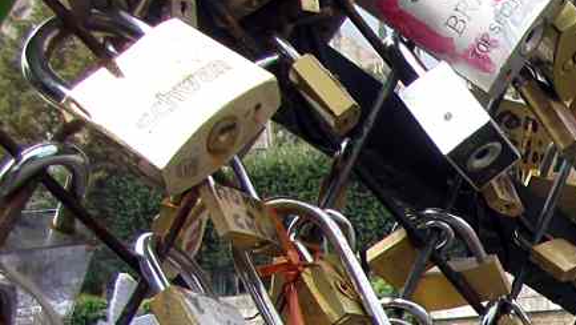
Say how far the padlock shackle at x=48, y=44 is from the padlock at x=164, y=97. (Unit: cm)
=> 6.7cm
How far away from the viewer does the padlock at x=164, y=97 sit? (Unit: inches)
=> 22.0in
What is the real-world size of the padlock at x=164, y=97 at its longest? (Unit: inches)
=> 3.1in
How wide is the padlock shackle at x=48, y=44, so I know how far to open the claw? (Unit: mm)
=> 40mm
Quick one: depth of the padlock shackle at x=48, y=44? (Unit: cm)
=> 60.7cm
